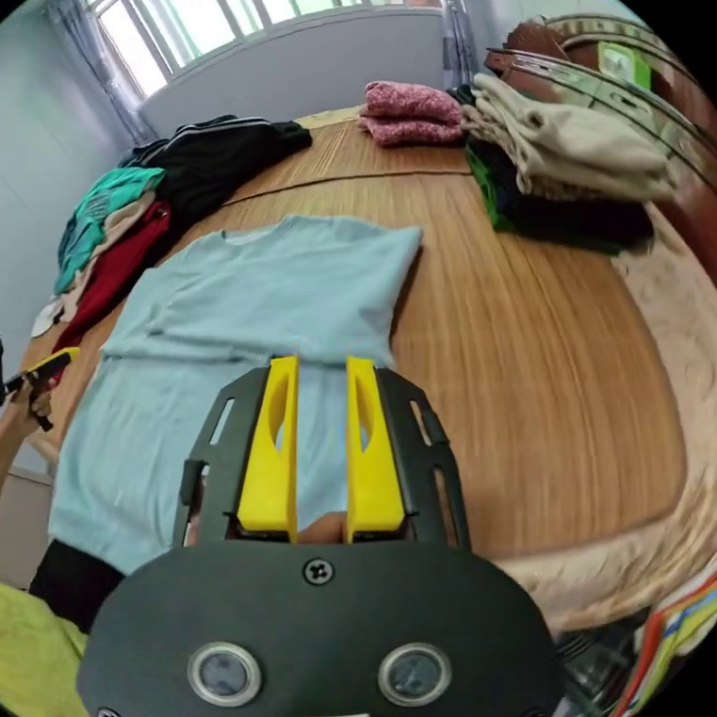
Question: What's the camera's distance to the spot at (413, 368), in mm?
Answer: 398 millimetres

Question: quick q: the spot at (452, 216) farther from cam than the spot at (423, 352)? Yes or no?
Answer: yes

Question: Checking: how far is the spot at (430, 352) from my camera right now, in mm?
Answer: 407 millimetres

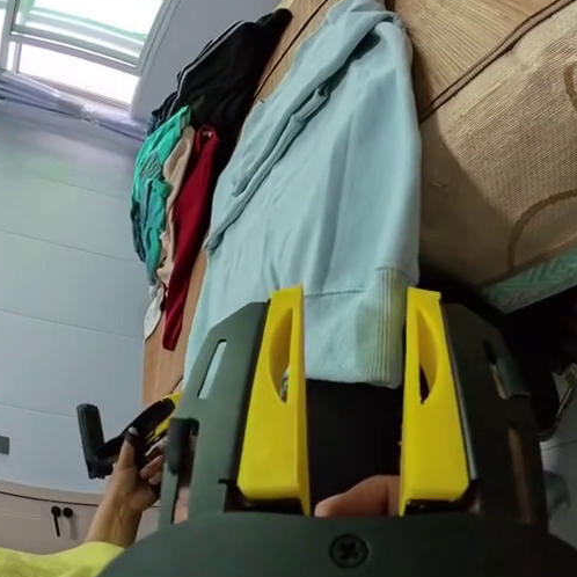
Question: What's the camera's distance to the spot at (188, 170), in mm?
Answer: 1317 millimetres

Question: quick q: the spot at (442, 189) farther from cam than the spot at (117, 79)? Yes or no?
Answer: no

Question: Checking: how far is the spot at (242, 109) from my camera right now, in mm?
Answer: 1247 millimetres

